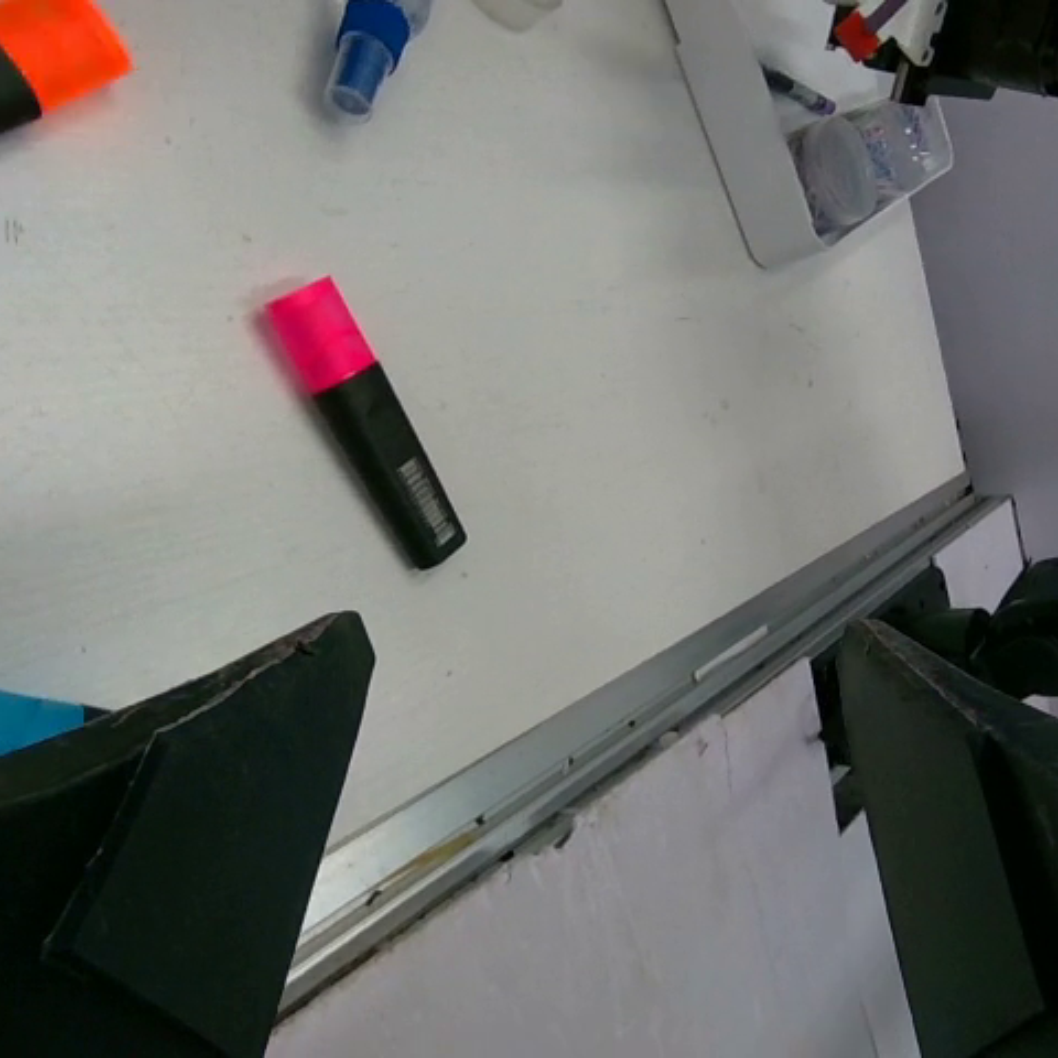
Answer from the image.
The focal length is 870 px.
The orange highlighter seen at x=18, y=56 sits 22 cm from the camera.
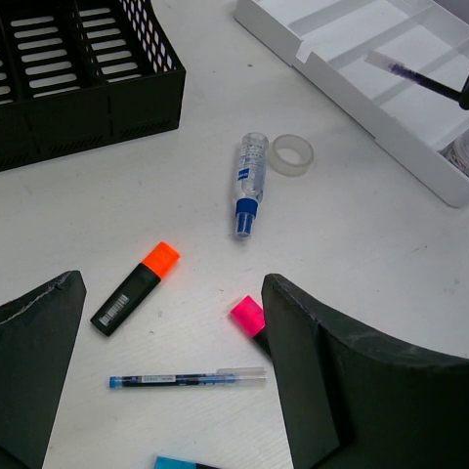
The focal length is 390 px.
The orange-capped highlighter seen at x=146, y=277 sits 37 cm from the camera.
